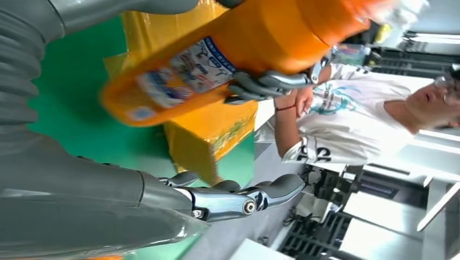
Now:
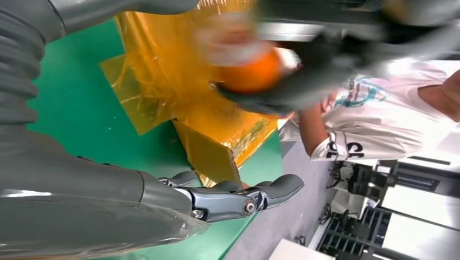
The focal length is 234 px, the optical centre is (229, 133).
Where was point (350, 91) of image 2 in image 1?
[324, 99]
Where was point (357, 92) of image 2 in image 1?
[331, 101]
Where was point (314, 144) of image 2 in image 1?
[287, 146]
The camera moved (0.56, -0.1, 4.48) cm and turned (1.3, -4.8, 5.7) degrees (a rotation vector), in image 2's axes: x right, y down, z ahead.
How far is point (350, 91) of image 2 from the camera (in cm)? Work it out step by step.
Match in image 1: (324, 99)
Lens distortion: small
Without the rotation = (324, 99) rotated by (-1.3, 4.8, -5.7) degrees = (343, 93)
Shift in x = 343 - 350 = -7 px, too small to triangulate
Depth by eye ≈ 78.0 cm
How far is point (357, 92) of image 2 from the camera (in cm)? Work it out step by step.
Match in image 1: (331, 101)
Lens distortion: small
Without the rotation = (331, 101) rotated by (-1.3, 4.8, -5.7) degrees = (351, 94)
Shift in x = 351 - 357 = -6 px, too small to triangulate
Depth by eye ≈ 77.3 cm
